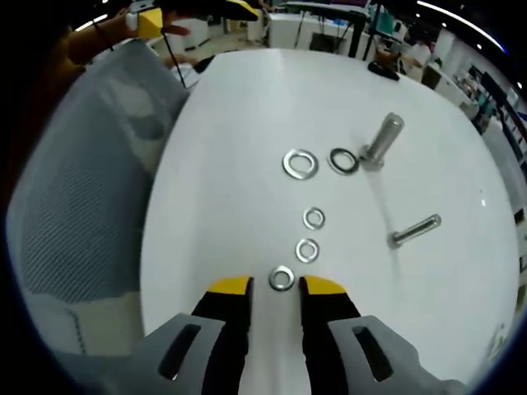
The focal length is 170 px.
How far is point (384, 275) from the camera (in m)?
0.118
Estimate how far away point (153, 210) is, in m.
0.148
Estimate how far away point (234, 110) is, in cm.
21.0
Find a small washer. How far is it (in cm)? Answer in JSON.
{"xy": [306, 242], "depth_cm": 13.4}
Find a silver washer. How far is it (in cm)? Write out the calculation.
Location: (297, 174)
Opposite edges: (286, 154), (314, 174)
Span in pixels = sqrt((314 - 286)**2 + (174 - 154)**2) = 34 px
True span ~ 3.5 cm
Depth = focal length * true span / span in pixels = 170 * 3.5 / 34 = 17.5 cm
